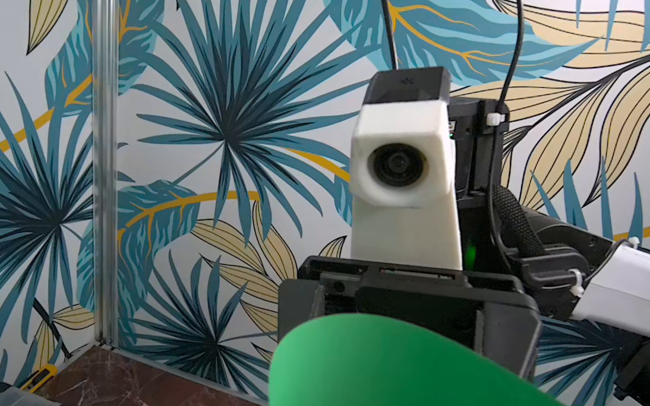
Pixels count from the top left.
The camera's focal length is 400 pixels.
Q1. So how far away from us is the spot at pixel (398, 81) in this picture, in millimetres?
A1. 165 mm.

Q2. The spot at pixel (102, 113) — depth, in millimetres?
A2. 736 mm.

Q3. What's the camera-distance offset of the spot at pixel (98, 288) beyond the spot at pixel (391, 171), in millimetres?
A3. 659 mm.

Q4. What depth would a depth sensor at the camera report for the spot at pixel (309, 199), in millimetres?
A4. 719 mm.

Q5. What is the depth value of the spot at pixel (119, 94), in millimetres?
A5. 740 mm.

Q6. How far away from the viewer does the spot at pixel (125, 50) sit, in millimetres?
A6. 721 mm.

